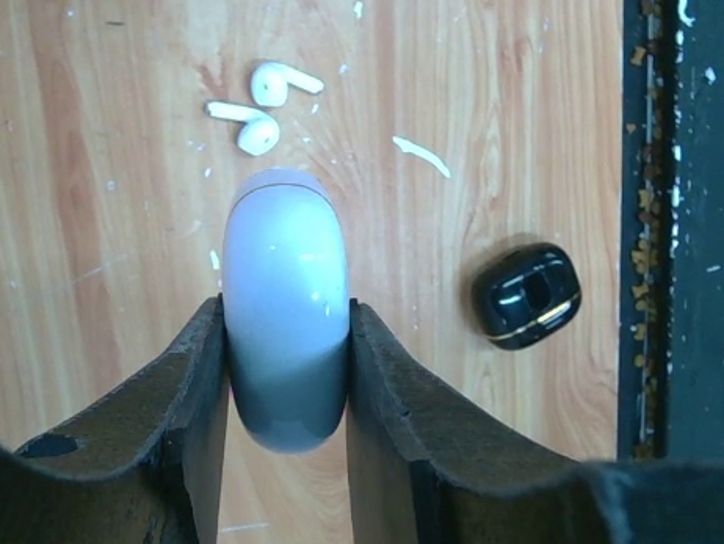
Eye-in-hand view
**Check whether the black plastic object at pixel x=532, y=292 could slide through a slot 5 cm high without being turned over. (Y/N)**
Y

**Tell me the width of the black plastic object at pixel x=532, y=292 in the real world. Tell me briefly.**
Maybe 5.1 cm.

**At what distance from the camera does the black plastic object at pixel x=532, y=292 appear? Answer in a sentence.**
It's 31.8 cm away.

